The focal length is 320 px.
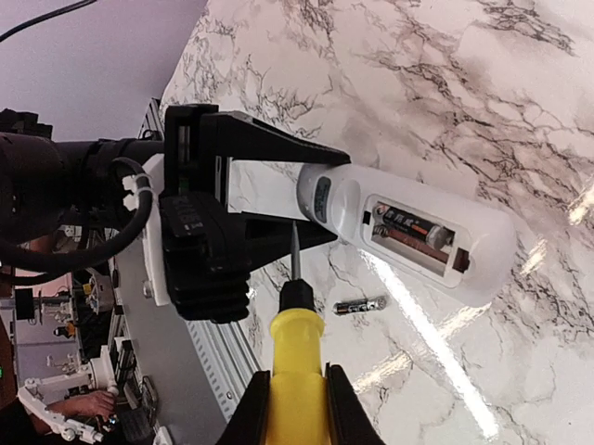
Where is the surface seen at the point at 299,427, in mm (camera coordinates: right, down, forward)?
(2, 51, 67)

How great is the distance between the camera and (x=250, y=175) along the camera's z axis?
0.342m

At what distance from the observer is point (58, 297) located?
2.665 metres

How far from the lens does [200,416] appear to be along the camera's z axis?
424mm

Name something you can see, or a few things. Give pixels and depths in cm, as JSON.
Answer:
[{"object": "yellow-handled screwdriver", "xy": [297, 344], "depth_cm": 9.3}]

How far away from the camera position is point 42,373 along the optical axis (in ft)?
7.280

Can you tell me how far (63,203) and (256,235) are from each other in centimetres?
12.2

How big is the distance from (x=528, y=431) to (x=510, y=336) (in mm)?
67

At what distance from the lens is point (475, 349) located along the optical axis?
0.164 meters

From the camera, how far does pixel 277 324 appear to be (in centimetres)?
10.3

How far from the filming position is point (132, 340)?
71.3 centimetres

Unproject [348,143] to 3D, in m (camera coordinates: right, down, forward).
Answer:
(0.047, -0.061, 0.245)

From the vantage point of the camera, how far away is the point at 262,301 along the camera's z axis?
319 millimetres

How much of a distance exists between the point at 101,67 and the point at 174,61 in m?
0.160

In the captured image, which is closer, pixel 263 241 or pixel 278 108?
pixel 263 241

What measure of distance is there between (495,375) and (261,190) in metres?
0.264

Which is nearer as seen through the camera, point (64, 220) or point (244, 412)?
point (244, 412)

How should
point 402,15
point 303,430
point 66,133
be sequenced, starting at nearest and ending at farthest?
1. point 303,430
2. point 402,15
3. point 66,133
